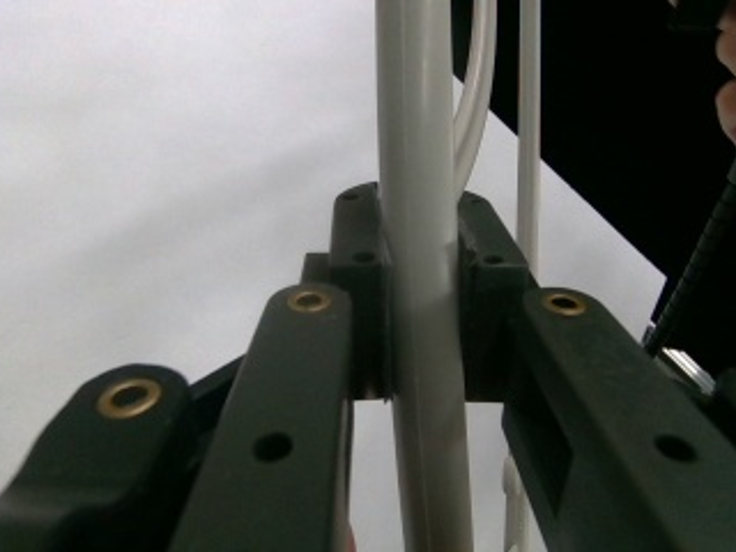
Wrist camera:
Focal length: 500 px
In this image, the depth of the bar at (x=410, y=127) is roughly 9cm.
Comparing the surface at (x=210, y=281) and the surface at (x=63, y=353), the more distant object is the surface at (x=210, y=281).
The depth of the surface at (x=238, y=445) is 5cm.
